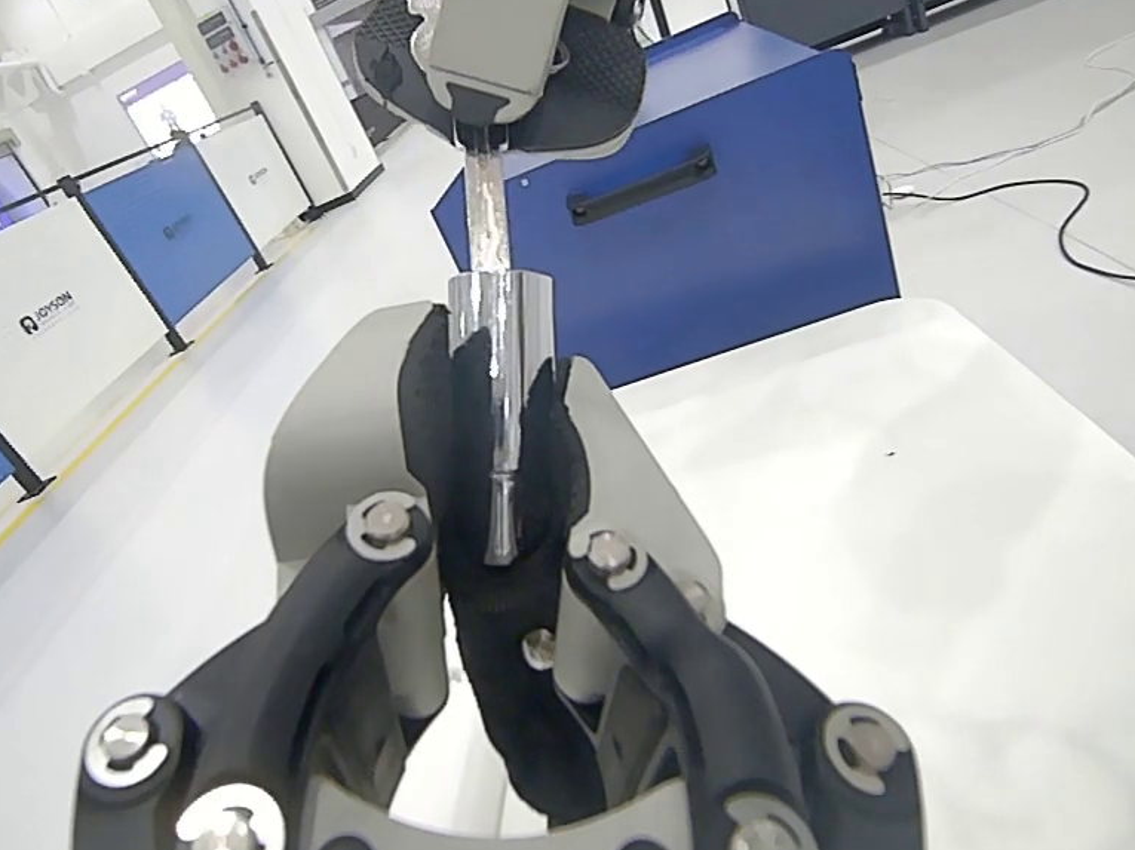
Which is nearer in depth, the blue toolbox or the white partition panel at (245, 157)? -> The nearer one is the blue toolbox.
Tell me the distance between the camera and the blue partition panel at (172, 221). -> It's about 472 centimetres away.
